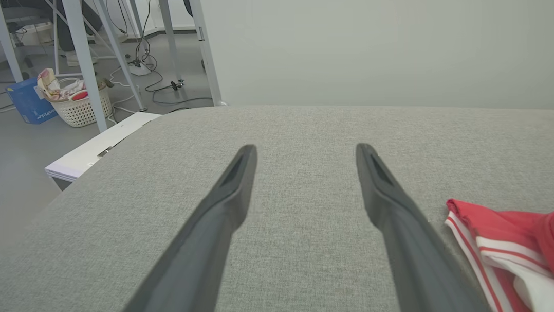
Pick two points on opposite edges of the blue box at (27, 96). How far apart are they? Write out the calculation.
Physical size ≈ 21.8 cm
Edge pixels: (19, 82), (43, 121)
Size in pixels = √((43 - 19)² + (121 - 82)²) = 46 px
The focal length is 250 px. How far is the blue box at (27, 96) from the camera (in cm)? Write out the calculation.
Depth = focal length · physical size / size in pixels = 250 · 21.8 / 46 = 118.5 cm
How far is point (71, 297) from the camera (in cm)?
19.2
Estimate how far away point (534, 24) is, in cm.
51.6
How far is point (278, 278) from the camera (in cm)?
19.7
